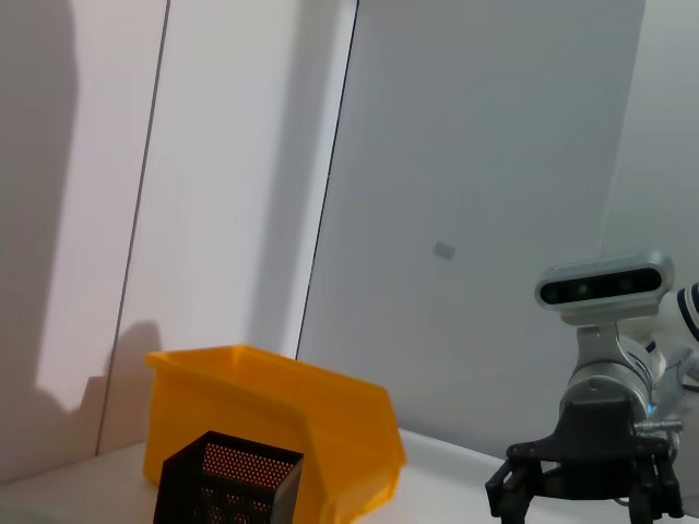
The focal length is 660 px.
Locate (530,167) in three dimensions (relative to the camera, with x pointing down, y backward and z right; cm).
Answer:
(-13.2, -90.4, 25.4)

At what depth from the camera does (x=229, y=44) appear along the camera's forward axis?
74.2 cm

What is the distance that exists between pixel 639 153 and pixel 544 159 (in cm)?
146.8

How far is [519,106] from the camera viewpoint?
0.91 meters

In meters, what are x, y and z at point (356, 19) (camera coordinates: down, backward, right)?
(-0.365, -0.994, 0.022)

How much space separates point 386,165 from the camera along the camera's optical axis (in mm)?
974

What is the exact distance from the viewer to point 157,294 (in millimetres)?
702

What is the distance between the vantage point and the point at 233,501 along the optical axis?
39.0cm

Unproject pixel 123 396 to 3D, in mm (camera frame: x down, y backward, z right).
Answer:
(135, -682, -222)

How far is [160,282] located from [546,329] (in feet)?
1.67

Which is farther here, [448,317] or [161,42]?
[448,317]

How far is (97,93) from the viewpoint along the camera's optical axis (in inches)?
22.97

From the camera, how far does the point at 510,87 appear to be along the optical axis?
914 mm

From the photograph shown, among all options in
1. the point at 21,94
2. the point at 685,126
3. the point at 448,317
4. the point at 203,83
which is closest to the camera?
the point at 21,94

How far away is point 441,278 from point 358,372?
187mm

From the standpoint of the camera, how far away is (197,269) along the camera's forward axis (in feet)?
2.48

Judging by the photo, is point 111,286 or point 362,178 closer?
point 111,286

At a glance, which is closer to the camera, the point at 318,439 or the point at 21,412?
the point at 21,412

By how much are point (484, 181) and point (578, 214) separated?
0.13m

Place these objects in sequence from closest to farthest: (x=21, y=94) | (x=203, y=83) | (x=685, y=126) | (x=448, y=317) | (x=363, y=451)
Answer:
1. (x=21, y=94)
2. (x=363, y=451)
3. (x=203, y=83)
4. (x=448, y=317)
5. (x=685, y=126)

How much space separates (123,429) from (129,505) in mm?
136

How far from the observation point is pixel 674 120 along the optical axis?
214.1cm

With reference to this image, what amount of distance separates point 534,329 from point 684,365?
1.09 meters
